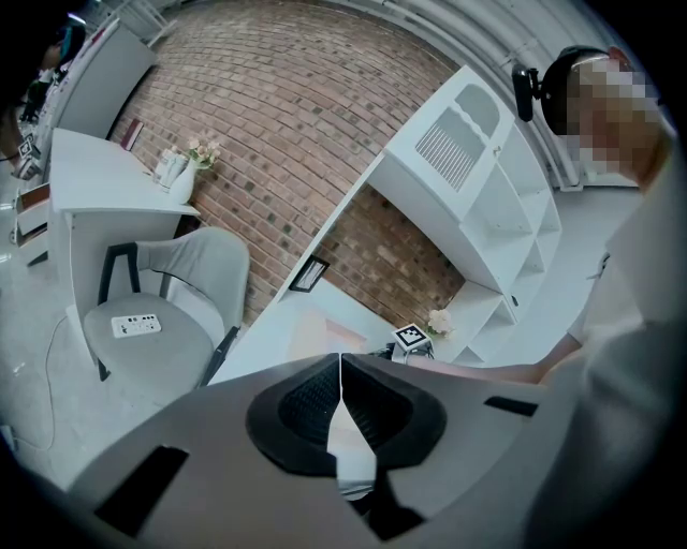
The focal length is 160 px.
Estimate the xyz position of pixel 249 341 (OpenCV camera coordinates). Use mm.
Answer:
(-169, 126, 267)

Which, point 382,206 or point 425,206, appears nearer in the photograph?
point 425,206

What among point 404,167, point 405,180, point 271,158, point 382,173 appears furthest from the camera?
point 271,158

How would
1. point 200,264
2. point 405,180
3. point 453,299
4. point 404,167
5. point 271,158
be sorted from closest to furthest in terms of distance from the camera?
point 404,167 < point 405,180 < point 200,264 < point 271,158 < point 453,299

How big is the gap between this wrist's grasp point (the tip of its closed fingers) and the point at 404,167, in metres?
0.45

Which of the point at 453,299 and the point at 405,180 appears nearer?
the point at 405,180

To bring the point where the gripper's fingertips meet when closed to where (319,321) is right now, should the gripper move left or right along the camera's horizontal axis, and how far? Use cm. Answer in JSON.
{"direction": "left", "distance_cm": 6.5}

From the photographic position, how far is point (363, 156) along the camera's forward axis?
0.63 meters

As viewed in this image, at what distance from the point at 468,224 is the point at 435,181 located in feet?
1.55

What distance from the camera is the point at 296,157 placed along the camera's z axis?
61.2 centimetres

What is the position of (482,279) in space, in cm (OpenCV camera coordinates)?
(61.3, 2.1, 56.7)

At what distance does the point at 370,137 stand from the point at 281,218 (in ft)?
1.81

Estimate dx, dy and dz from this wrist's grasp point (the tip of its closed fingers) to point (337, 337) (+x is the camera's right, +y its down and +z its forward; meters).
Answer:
(-0.016, 0.144, 0.379)

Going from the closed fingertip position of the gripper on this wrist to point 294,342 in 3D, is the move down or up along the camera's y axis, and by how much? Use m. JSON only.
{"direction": "down", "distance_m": 0.102}

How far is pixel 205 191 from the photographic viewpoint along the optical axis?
0.61m

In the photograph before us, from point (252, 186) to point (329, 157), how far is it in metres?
0.36

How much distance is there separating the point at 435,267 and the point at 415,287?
15.0 cm

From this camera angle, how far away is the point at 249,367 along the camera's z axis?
0.22m

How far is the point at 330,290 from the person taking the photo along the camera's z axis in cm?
68.8

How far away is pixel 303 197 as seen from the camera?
0.66 m

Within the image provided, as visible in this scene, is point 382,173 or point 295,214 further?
point 295,214

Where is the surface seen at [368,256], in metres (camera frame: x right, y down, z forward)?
(0.132, -0.082, 0.744)

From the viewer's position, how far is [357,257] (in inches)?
29.20

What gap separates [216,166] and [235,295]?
64.7 cm

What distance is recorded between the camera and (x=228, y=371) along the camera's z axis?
0.19m

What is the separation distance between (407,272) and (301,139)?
2.643 ft

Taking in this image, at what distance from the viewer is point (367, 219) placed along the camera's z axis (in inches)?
27.58
